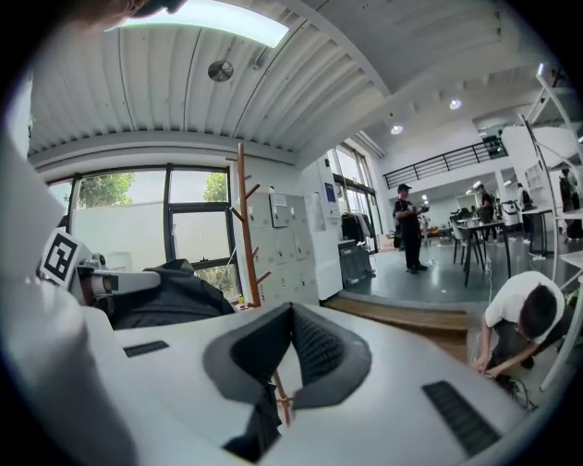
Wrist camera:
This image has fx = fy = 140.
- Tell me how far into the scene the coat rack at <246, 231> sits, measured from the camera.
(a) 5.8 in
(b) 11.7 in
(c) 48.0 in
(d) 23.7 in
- (d)
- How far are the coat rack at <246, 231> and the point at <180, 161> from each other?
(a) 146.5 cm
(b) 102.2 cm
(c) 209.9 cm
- (c)
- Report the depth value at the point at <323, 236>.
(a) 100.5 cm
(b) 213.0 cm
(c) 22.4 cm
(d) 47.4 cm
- (b)
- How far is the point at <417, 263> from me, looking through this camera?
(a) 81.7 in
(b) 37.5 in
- (a)
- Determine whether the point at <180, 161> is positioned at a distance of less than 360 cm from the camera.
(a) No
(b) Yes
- (b)
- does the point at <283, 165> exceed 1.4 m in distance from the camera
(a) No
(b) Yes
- (b)
